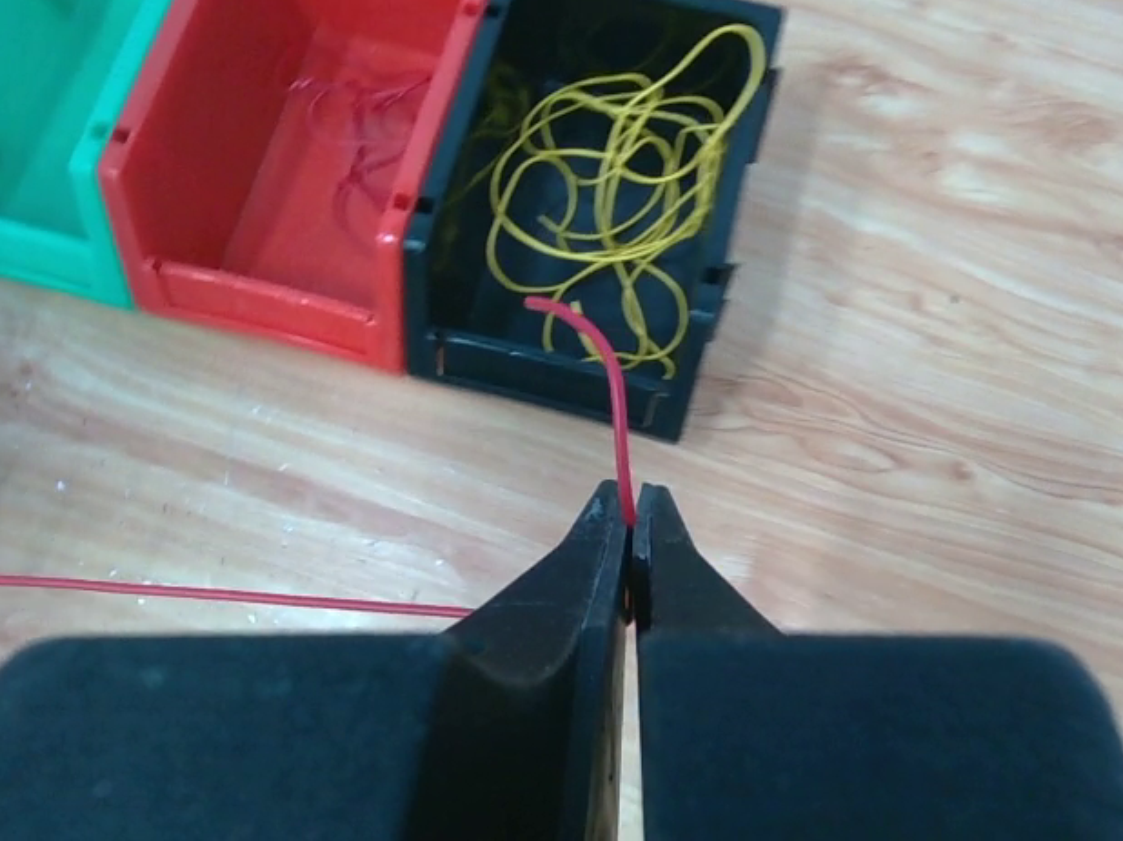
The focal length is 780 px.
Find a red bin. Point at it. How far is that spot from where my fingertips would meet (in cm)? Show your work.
Where the fingertips would meet: at (641, 503), depth ≈ 14.9 cm
Red bin: at (269, 146), depth ≈ 38.2 cm
Forward = object depth - fingertip depth = 38.2 - 14.9 = 23.3 cm
Right of the fingertips ≈ -19.2 cm
Down from the fingertips ≈ -14.5 cm
Distance = √(forward² + right² + down²) = √(23.3² + (-19.2)² + (-14.5)²) = 33.5 cm
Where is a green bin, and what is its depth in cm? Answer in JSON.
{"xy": [29, 37], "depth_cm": 37.1}
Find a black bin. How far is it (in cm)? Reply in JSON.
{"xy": [575, 22], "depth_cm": 34.9}
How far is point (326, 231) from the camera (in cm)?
37.4
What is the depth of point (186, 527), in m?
0.34
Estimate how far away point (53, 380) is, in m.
0.36
